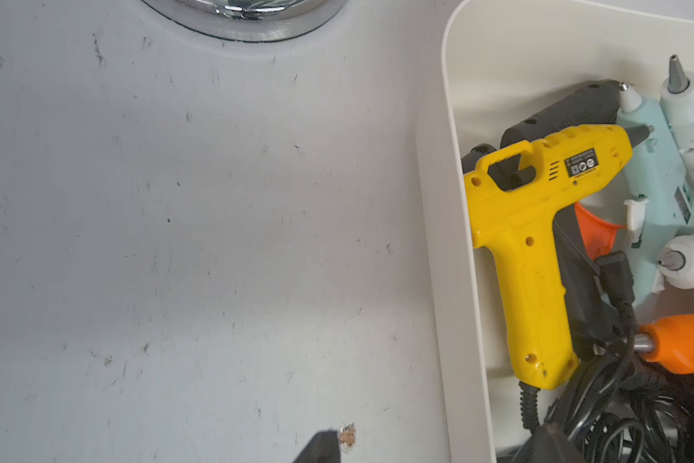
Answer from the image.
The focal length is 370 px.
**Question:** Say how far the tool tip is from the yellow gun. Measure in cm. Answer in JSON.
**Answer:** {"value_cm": 17.0}

